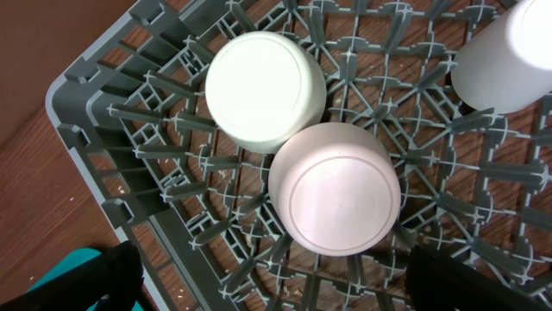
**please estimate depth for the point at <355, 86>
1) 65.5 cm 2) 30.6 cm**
2)

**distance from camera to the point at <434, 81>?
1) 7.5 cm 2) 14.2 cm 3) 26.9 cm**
3)

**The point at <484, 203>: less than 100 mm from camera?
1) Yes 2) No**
2)

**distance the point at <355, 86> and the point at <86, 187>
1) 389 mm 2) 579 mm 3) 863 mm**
1)

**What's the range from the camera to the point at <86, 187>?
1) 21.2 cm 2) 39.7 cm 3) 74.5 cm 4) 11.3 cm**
2)

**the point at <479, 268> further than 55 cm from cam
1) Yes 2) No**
2)

